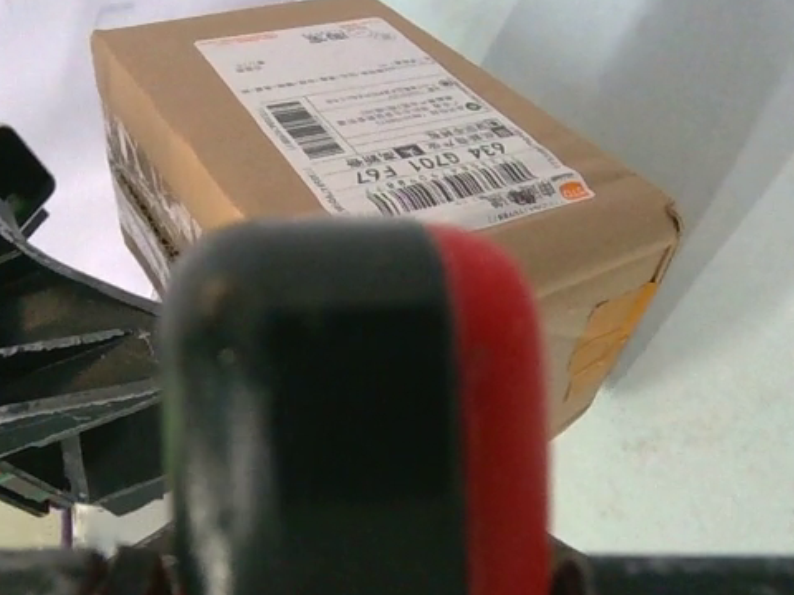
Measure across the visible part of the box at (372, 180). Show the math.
Actual size ≈ 20.1 cm
Edges: (98, 80), (655, 284)
Size in the image = sqrt((655 - 98)^2 + (284 - 80)^2) = 593 px
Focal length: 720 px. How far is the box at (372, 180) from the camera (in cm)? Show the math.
Distance from the camera = focal length * actual size / size in the image = 720 * 20.1 / 593 = 24.4 cm
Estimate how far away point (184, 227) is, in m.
0.225
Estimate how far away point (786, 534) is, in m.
0.212
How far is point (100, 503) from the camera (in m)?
0.263
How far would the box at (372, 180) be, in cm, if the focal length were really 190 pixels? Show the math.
Distance from the camera = focal length * actual size / size in the image = 190 * 20.1 / 593 = 6.4 cm
